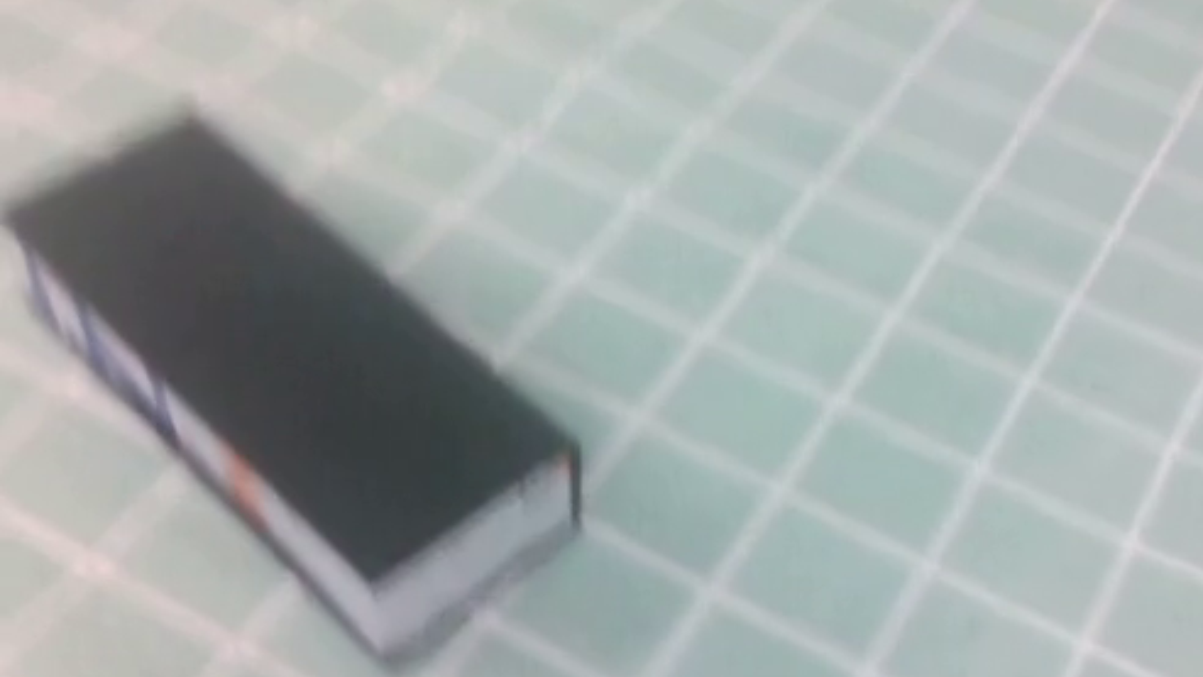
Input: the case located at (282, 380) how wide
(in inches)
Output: Approx. 3.0 inches
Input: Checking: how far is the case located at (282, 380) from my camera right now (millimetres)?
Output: Approx. 395 millimetres
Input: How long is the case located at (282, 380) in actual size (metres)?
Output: Approx. 0.178 metres
